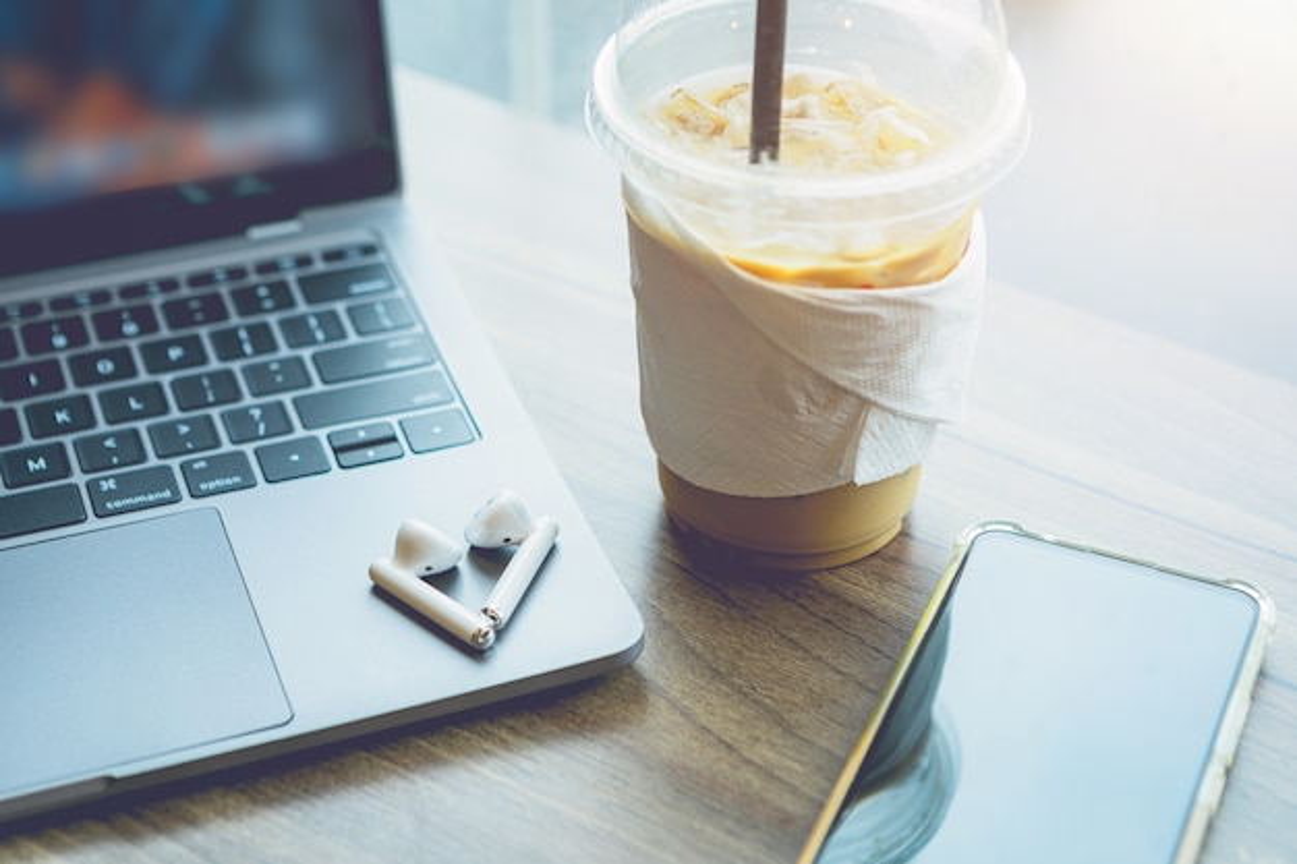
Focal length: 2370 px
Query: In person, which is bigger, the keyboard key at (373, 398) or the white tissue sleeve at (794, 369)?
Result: the white tissue sleeve
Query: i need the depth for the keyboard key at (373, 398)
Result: 65.5 centimetres
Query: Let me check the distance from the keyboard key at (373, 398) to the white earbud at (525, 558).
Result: 8.5 centimetres
